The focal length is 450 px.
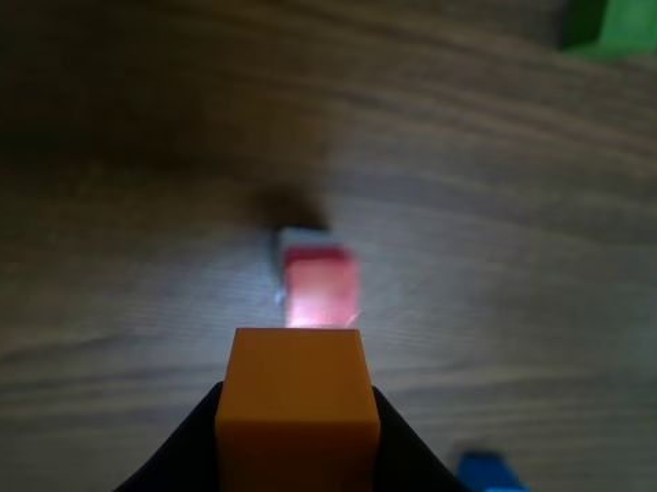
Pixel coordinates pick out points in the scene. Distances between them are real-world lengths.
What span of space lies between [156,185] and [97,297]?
0.060m

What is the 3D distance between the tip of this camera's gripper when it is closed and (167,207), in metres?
0.131

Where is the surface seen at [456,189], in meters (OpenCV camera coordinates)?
(0.061, -0.027, 0.219)

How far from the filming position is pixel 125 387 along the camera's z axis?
211mm

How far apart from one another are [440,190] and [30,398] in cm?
22.4

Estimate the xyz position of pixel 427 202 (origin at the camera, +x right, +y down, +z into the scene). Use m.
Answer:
(0.047, -0.021, 0.218)

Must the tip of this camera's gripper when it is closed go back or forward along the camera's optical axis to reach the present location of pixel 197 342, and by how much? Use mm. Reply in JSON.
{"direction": "forward", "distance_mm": 117}

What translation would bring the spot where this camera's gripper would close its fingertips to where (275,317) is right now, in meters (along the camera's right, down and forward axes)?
(-0.018, -0.001, 0.121)

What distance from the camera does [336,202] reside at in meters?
0.210

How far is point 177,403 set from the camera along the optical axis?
0.218 meters

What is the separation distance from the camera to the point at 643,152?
233 mm

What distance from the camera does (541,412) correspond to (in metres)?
0.258

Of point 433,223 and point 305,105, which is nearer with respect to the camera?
point 305,105

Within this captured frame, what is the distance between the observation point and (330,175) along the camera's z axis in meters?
0.207

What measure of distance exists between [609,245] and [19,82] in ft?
0.953

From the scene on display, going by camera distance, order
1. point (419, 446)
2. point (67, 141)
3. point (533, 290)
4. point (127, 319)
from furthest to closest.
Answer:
point (533, 290) → point (127, 319) → point (67, 141) → point (419, 446)

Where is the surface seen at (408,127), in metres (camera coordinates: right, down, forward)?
(0.036, -0.055, 0.209)

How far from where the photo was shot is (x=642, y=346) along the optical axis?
0.260 meters

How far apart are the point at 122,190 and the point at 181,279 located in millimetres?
48

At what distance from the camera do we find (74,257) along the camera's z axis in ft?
0.634

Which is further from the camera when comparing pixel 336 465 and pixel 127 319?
pixel 127 319

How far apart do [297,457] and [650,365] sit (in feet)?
0.876

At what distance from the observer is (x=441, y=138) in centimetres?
21.3

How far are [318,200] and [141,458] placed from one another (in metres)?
0.156

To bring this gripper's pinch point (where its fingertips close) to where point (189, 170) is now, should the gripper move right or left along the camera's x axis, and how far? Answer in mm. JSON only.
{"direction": "left", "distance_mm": 54}

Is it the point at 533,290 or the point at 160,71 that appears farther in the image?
the point at 533,290

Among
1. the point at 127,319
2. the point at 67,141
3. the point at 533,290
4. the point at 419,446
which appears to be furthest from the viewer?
the point at 533,290
